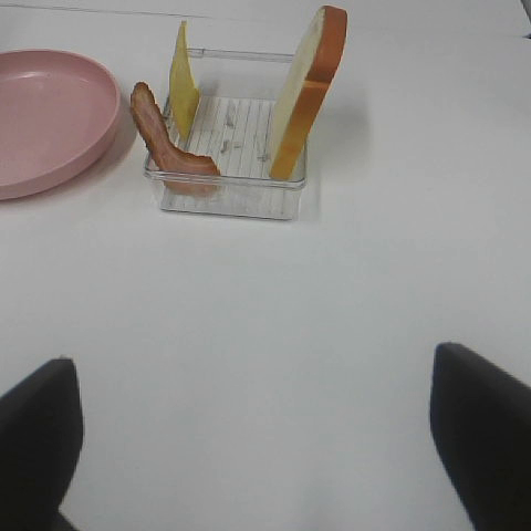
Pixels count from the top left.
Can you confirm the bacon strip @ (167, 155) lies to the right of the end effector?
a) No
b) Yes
a
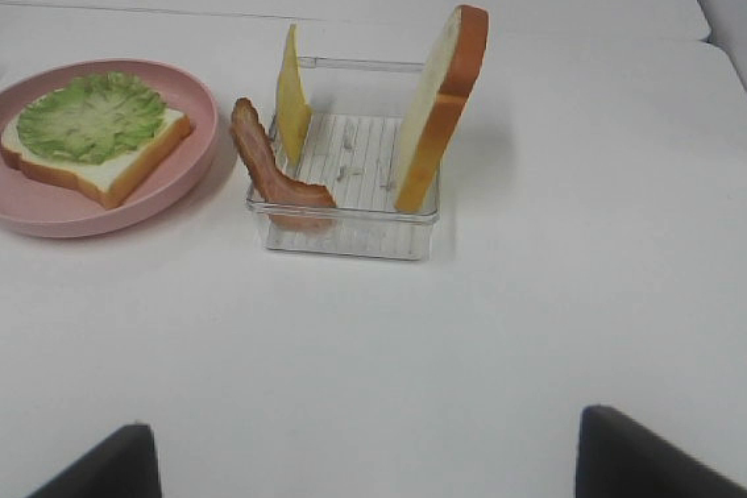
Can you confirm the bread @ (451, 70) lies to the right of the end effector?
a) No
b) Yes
b
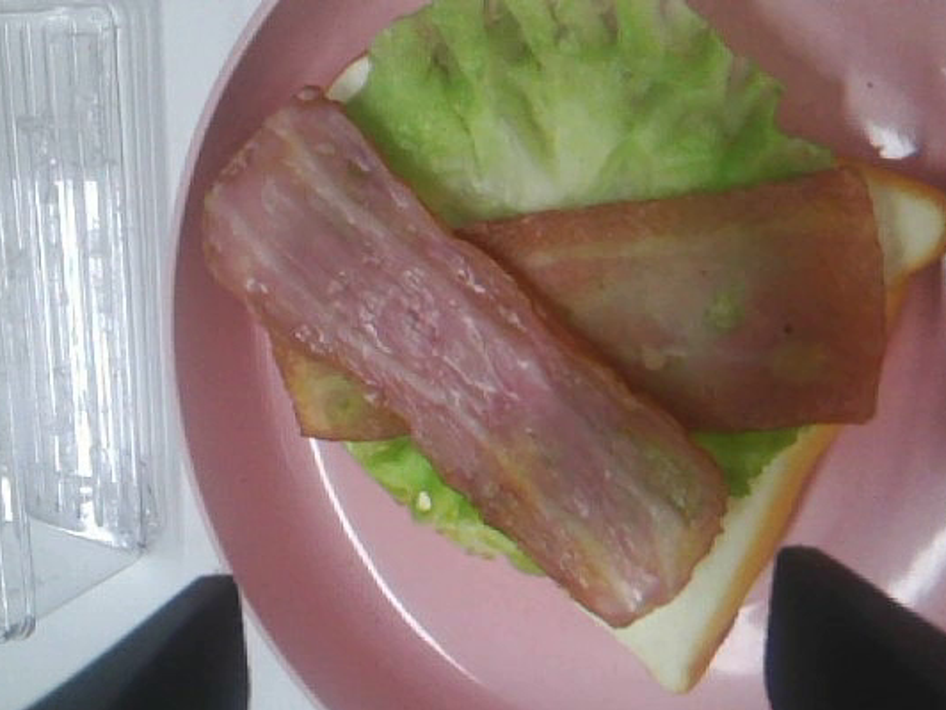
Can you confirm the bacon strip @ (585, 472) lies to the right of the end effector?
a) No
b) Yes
b
